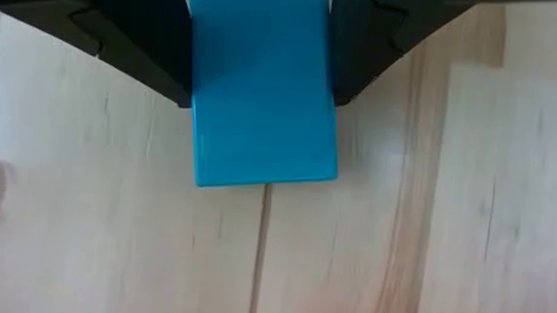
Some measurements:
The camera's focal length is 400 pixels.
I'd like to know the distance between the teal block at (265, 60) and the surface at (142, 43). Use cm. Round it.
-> 3 cm
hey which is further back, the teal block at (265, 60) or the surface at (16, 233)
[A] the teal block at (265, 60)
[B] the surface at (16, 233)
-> B
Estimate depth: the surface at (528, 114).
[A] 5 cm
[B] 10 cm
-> B
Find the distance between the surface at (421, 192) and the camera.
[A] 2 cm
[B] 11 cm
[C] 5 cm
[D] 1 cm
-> B
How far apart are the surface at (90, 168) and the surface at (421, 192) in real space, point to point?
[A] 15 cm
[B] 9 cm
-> B
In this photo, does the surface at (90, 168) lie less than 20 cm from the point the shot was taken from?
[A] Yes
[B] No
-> A
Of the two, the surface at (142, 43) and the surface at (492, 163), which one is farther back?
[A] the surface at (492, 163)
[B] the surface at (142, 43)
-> A
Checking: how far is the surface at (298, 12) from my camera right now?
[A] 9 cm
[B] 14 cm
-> A
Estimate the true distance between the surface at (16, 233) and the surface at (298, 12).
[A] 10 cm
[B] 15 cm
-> A
